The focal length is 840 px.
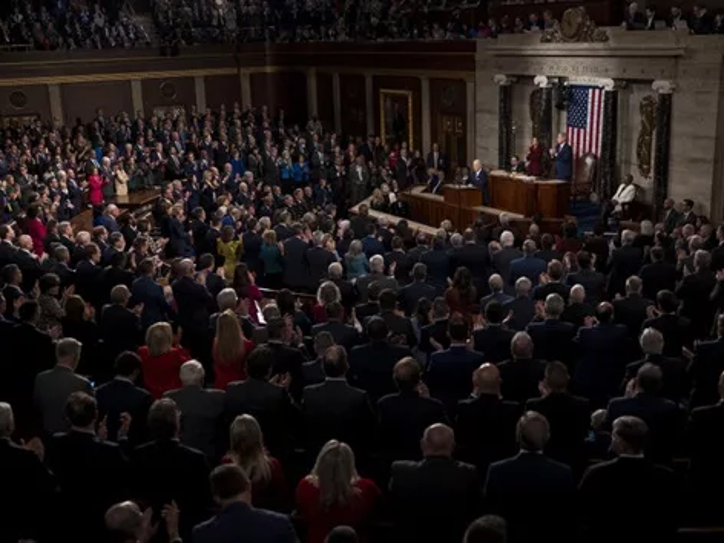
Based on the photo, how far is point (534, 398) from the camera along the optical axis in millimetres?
6078

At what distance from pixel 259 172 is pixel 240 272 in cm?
1274

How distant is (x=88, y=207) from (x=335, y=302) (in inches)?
516

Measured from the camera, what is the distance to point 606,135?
706 inches

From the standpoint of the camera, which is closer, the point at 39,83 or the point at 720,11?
the point at 720,11

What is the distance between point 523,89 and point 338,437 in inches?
641

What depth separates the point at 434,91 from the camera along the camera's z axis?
2338cm

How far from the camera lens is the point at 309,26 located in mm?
28823

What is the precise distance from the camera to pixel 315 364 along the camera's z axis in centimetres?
687

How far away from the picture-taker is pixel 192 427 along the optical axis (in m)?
5.80

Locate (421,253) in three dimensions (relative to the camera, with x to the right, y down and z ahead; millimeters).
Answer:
(816, -244, 11569)

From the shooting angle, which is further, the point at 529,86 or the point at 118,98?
the point at 118,98

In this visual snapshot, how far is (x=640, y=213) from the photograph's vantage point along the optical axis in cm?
1726

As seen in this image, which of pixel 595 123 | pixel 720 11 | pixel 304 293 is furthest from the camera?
pixel 595 123

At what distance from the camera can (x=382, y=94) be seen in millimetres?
25557

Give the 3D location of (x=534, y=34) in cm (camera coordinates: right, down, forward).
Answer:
(394, -542, 1911)

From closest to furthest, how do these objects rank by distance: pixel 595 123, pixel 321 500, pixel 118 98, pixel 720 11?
pixel 321 500, pixel 720 11, pixel 595 123, pixel 118 98

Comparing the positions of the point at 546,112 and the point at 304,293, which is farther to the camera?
the point at 546,112

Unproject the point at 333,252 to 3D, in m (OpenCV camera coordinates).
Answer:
(-0.42, -0.28, 12.33)

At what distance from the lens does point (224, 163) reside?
2225 centimetres

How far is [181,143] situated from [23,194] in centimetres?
662

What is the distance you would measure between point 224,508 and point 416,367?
184 centimetres

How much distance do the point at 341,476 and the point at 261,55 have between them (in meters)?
26.6
